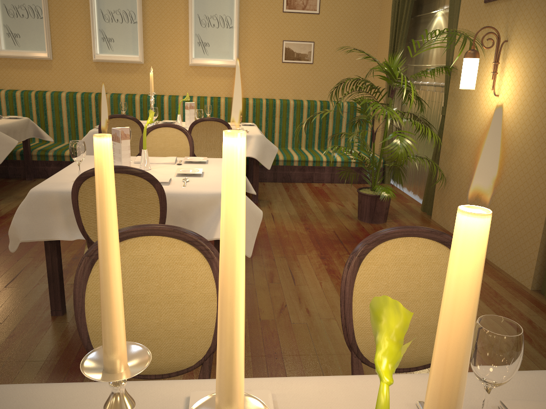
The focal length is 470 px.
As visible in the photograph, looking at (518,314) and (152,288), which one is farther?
(518,314)

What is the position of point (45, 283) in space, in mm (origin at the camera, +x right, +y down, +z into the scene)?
(-1490, 518, 3092)

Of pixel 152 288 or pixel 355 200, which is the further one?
pixel 355 200

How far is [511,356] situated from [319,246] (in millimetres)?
3157

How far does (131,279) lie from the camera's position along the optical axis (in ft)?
4.40

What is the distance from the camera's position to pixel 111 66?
20.9ft

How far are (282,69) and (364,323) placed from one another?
5.63m

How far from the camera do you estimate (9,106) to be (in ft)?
20.3

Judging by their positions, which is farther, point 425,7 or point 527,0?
point 425,7

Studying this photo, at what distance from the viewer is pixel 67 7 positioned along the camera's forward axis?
6111mm

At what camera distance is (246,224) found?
8.58 feet

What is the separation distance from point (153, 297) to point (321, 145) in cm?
561

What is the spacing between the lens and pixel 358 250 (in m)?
1.41

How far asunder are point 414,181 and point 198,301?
4.82 meters

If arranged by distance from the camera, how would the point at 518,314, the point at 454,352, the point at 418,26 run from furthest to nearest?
the point at 418,26
the point at 518,314
the point at 454,352

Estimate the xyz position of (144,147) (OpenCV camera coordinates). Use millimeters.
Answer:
(-817, -360, 2999)

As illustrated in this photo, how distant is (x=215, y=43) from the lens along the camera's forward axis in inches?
255

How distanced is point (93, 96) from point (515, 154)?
5.13m

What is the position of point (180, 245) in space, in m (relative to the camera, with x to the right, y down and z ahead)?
(-0.27, 0.12, 1.37)

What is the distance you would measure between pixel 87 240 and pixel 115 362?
1.97m

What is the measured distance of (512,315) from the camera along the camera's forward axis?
9.62 feet

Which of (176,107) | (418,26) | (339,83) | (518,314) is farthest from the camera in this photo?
(176,107)

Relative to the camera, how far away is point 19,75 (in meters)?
6.28
